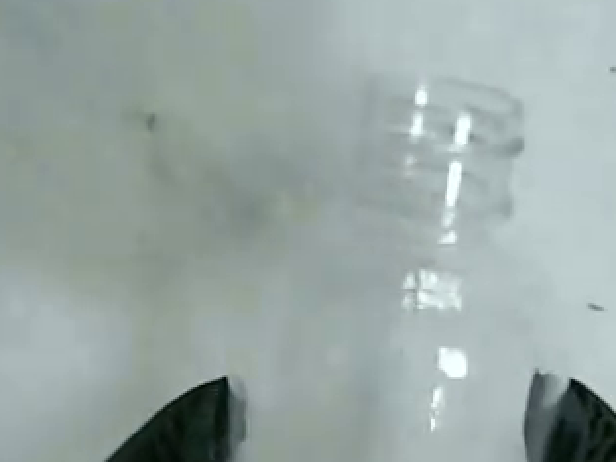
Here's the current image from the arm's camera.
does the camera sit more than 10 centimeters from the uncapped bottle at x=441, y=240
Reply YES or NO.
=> YES.
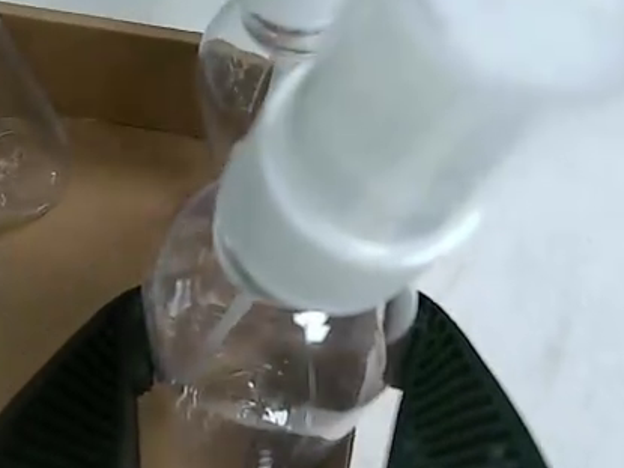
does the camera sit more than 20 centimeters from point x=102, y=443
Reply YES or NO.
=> NO.
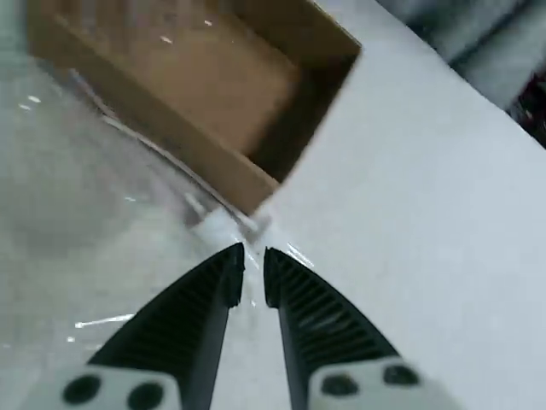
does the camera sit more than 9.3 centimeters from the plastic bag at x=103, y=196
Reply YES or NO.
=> YES.
